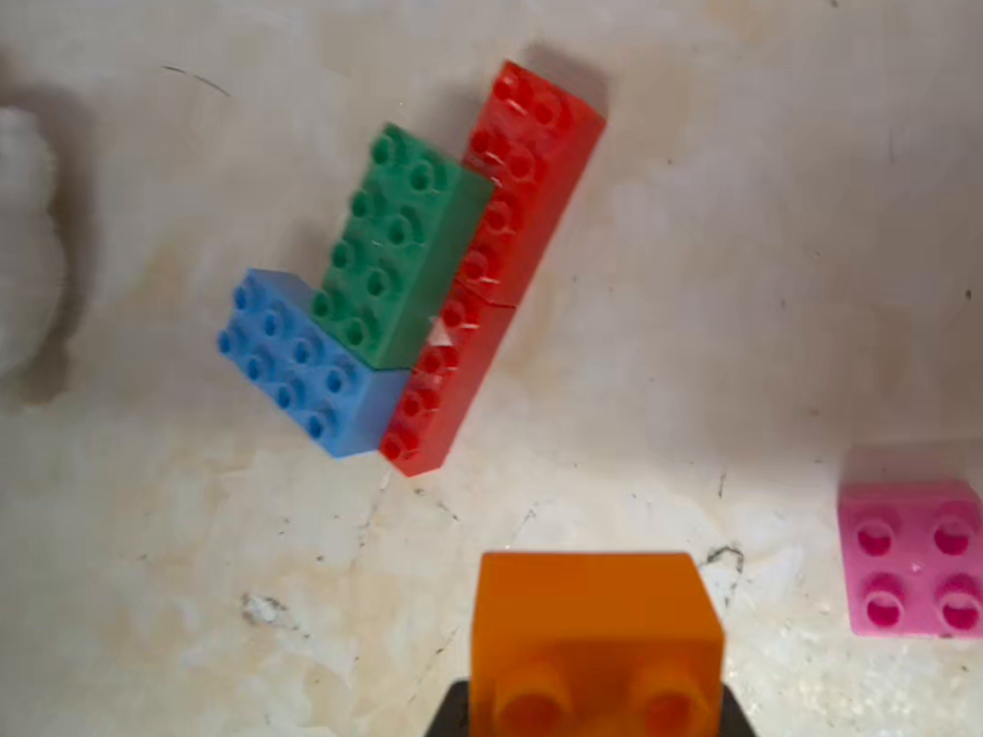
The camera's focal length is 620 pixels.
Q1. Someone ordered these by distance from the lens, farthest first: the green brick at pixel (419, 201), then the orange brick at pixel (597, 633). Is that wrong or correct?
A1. Correct

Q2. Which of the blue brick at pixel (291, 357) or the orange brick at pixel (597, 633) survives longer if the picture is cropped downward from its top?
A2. The orange brick

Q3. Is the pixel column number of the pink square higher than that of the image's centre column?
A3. Yes

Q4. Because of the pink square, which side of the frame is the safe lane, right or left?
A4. Left

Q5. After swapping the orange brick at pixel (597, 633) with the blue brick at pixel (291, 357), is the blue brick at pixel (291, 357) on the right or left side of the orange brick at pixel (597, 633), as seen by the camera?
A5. Right

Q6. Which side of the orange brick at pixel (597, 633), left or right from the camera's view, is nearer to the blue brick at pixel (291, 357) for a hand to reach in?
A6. Left

